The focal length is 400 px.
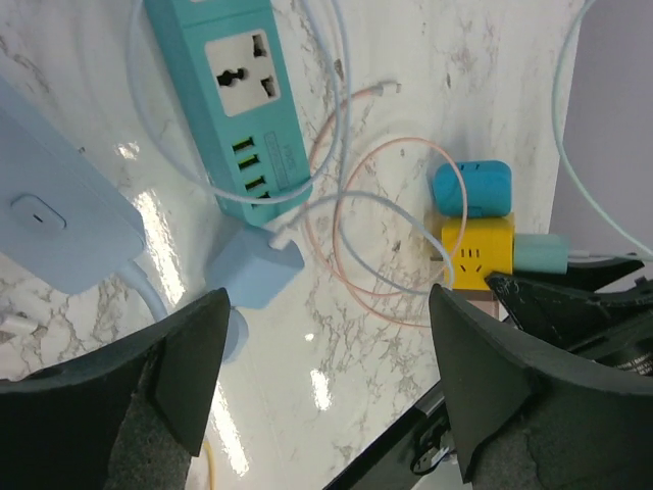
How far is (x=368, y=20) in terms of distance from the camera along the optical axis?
271 millimetres

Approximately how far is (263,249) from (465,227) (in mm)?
201

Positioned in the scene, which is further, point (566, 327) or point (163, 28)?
point (566, 327)

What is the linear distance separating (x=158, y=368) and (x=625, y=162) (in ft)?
2.195

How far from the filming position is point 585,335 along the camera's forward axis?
0.314 metres

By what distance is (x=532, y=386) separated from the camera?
72 mm

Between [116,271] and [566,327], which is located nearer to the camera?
[116,271]

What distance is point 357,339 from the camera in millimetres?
368

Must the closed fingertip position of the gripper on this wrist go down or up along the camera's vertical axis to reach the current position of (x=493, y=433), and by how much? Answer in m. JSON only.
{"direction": "down", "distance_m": 0.024}

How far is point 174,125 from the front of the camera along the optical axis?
207 millimetres

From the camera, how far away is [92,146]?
0.609 feet

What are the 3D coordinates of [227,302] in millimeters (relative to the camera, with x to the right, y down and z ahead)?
(-39, 21, 147)

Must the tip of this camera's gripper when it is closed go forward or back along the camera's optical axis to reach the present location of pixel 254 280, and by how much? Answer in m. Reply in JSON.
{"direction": "forward", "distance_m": 0.077}

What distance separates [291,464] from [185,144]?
0.293 meters

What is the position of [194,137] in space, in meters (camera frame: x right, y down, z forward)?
(-0.074, -0.059, 0.214)

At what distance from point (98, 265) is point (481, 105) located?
36.2cm

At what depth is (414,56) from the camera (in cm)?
31.1

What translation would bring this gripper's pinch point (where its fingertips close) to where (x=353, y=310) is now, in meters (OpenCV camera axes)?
(0.020, 0.038, 0.202)

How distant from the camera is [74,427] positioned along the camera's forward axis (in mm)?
60

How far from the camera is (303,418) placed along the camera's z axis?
1.146 ft

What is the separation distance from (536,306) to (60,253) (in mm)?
332

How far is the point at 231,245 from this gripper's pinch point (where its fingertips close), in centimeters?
9.4

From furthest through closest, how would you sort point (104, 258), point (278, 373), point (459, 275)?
point (459, 275)
point (278, 373)
point (104, 258)

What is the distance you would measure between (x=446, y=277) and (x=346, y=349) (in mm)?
116

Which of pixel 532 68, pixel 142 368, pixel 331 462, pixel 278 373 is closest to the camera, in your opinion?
pixel 142 368

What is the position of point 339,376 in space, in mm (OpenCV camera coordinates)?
(6, 119, 366)
